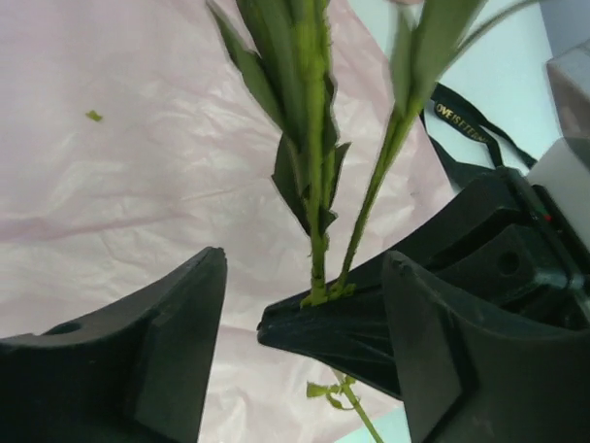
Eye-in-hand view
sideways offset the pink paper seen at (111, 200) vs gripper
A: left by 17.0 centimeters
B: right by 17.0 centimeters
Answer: A
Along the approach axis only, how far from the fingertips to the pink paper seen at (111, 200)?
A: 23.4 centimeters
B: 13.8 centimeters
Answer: B
